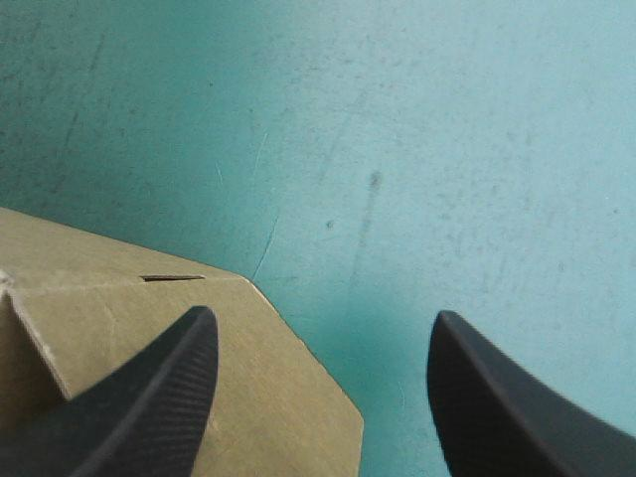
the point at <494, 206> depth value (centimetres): 28
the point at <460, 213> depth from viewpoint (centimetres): 28
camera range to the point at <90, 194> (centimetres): 30
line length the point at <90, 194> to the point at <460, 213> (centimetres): 22
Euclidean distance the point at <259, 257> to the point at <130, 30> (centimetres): 17
